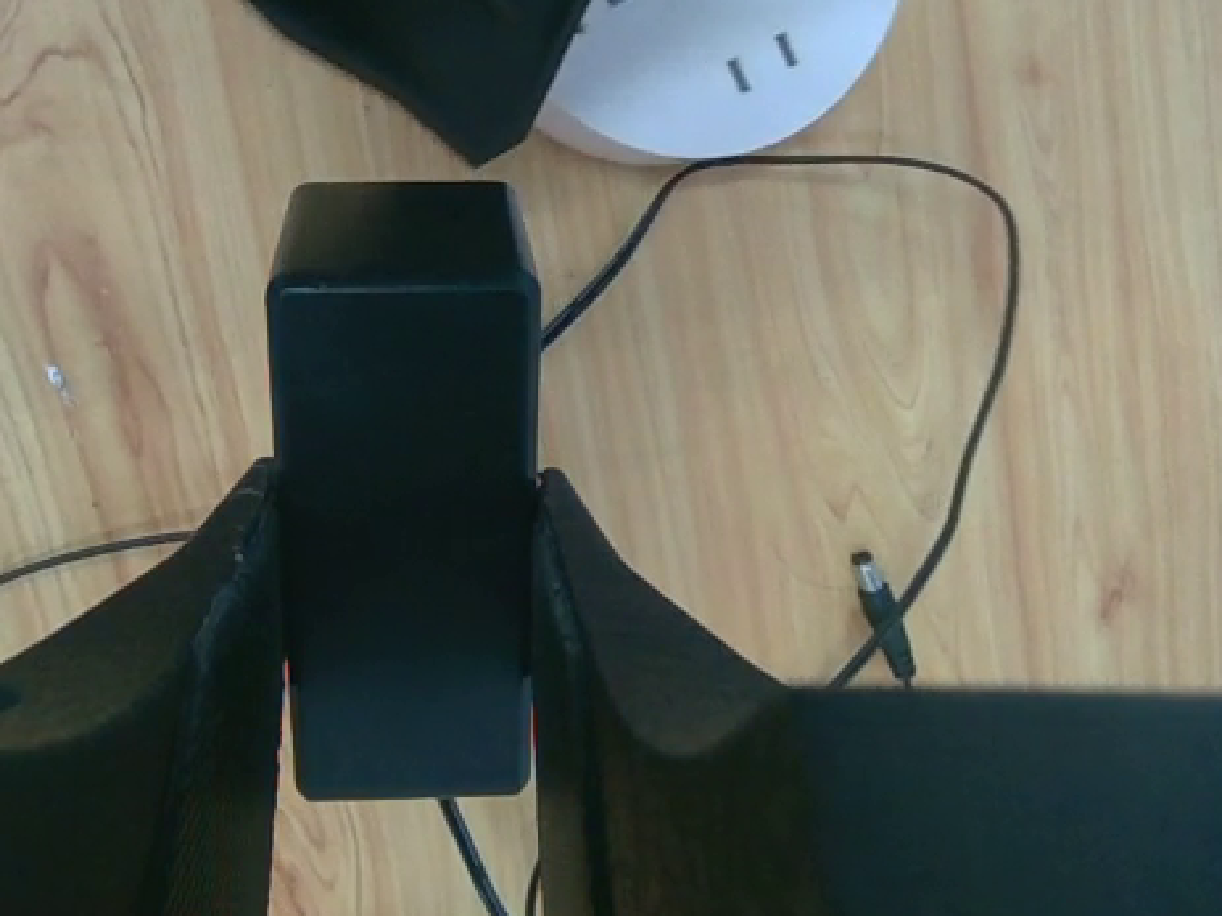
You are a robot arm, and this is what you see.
Operator: Centring the barrel connector horizontally in the frame: does it need to travel right or left? Answer in JSON.
Robot: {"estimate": "left"}
Operator: In this photo, with respect to the barrel connector, does the black plug adapter appear left or right? Answer in JSON.
Robot: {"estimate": "left"}
Operator: quick one: does the socket move right or left to get to the black plug adapter? Answer in JSON.
Robot: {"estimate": "left"}
Operator: Is the black plug adapter too wide to fit between gripper fingers that open to 0.69 in? Answer in JSON.
Robot: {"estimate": true}
Operator: Down or up in the picture: which way must the black plug adapter go to end up at the barrel connector? Answer in JSON.
Robot: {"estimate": "down"}
Operator: For the black plug adapter to reach the socket, which vertical direction in the image does it need to move? Answer in JSON.
Robot: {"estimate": "up"}
